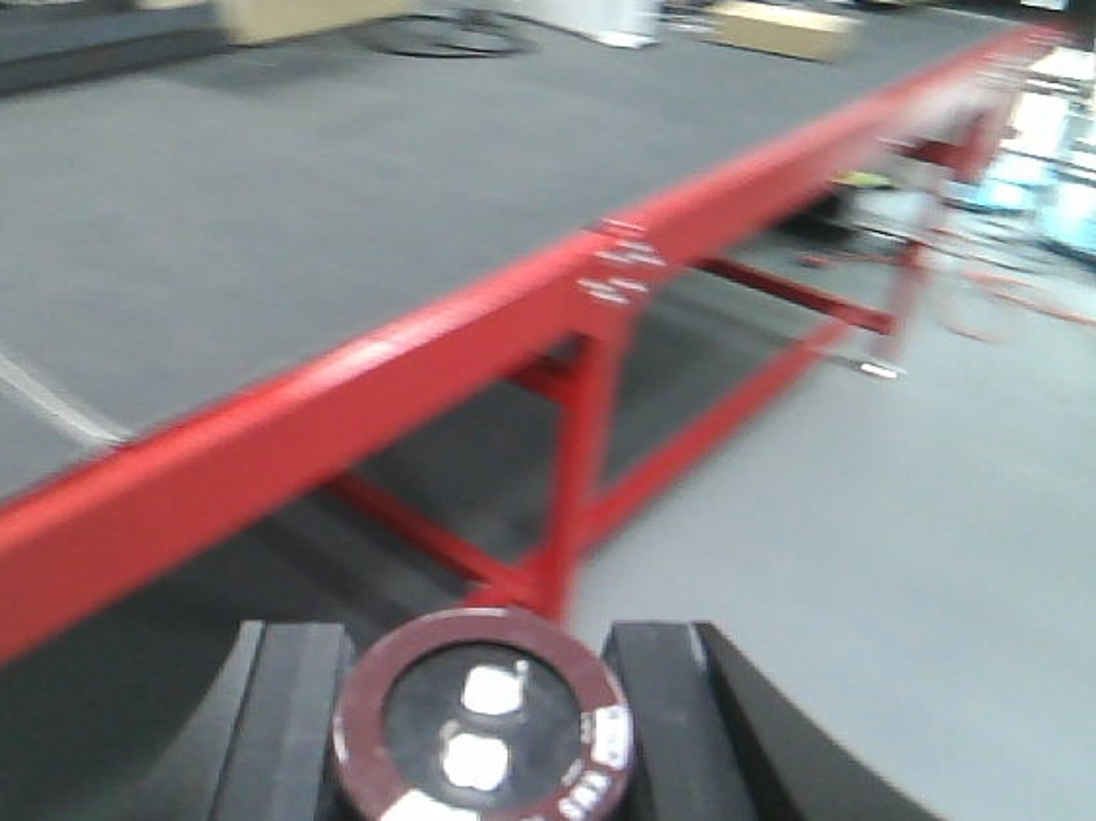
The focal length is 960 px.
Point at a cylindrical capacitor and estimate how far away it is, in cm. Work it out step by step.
Pixel: (483, 727)
Endpoints: (337, 768), (628, 768)
Span in the image = 628 - 337 = 291 px
Real span ≈ 2.8 cm
Depth = focal length · real span / span in the image = 960 · 2.8 / 291 = 9.2 cm
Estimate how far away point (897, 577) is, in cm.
164.6
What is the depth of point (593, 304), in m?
1.032
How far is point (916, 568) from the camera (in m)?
1.668
